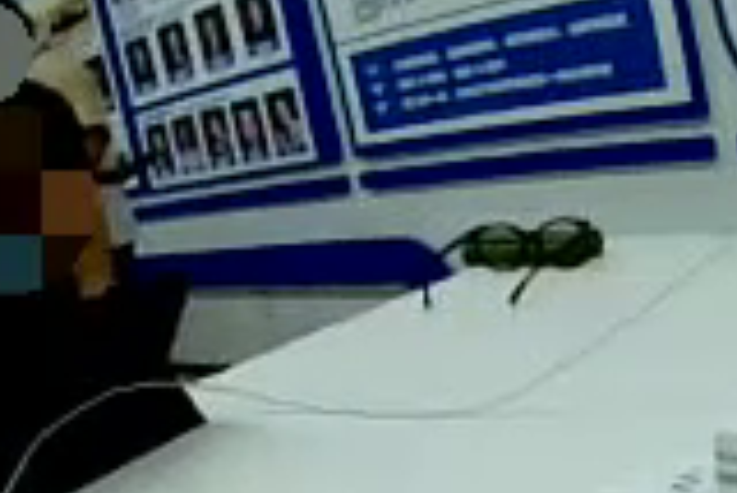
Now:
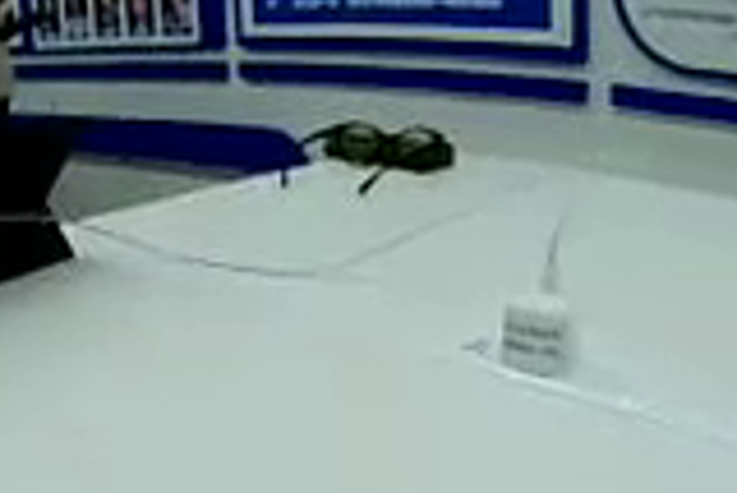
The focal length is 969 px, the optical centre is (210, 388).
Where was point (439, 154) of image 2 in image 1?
[588, 244]
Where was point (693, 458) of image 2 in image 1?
out of view
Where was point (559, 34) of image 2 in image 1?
[676, 90]
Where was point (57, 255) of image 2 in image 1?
[184, 424]
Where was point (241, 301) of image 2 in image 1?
[396, 457]
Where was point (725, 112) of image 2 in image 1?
out of view
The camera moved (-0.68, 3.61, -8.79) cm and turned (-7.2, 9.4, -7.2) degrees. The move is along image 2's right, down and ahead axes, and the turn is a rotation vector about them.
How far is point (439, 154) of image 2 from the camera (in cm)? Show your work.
Same point in image 1: (588, 244)
Lens distortion: too large to triangulate
Estimated depth ≈ 106.9 cm
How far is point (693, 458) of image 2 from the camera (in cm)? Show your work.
Same point in image 1: out of view, so can't triangulate
Estimated depth ≈ 41.1 cm
